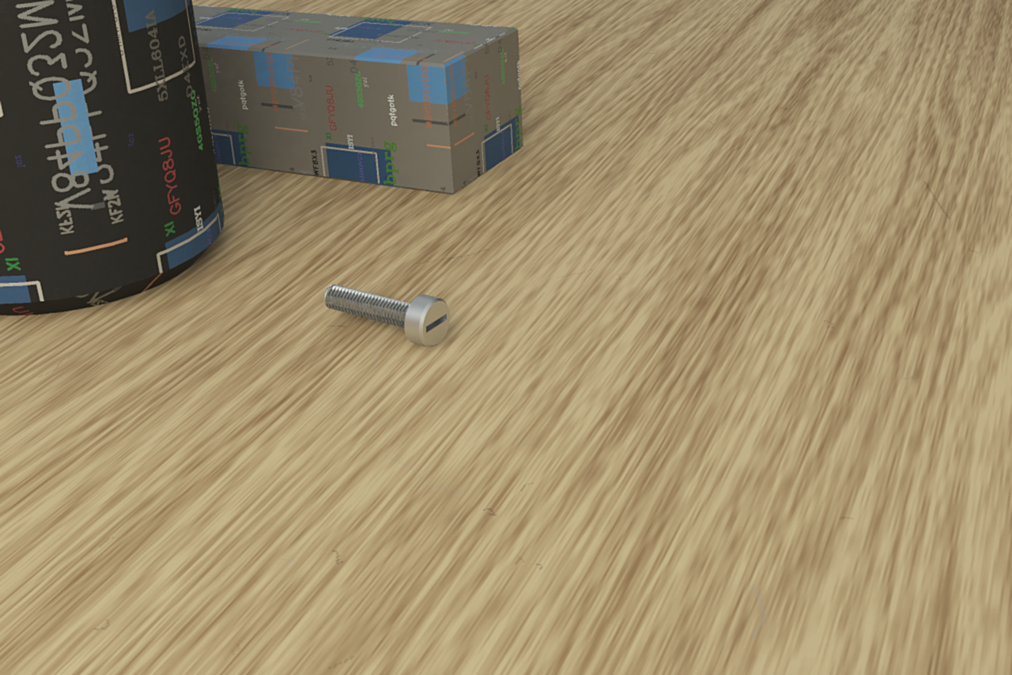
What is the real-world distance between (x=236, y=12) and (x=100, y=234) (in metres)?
0.154

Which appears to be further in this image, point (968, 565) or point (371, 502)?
point (371, 502)

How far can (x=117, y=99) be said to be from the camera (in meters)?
0.313

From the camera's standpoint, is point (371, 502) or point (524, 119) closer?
point (371, 502)

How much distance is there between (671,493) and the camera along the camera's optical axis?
245 millimetres

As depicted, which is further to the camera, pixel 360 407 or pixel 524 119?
pixel 524 119

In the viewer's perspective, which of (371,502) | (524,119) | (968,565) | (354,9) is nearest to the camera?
(968,565)

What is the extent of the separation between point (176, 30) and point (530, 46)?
9.57 inches

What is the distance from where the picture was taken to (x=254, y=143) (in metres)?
0.419

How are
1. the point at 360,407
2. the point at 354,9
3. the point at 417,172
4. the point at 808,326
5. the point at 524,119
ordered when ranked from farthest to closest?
the point at 354,9 > the point at 524,119 > the point at 417,172 > the point at 808,326 > the point at 360,407

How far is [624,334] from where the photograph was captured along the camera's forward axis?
0.305 meters

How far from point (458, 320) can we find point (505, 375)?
0.102 ft

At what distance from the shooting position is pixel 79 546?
23.9cm

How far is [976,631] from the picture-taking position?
0.207 metres

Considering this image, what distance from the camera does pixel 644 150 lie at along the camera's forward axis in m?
0.422

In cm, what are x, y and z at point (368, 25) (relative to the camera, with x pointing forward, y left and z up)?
(42.3, 4.3, 9.8)

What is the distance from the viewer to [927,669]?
200 mm

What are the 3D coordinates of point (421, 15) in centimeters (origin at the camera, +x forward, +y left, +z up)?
(60.8, 3.8, 14.6)

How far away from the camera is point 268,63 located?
0.403m

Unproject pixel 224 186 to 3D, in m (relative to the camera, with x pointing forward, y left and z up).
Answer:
(0.410, 0.086, 0.046)

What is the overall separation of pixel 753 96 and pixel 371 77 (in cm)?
14.9

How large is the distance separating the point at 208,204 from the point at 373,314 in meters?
0.068

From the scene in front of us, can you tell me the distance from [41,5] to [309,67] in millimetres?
111
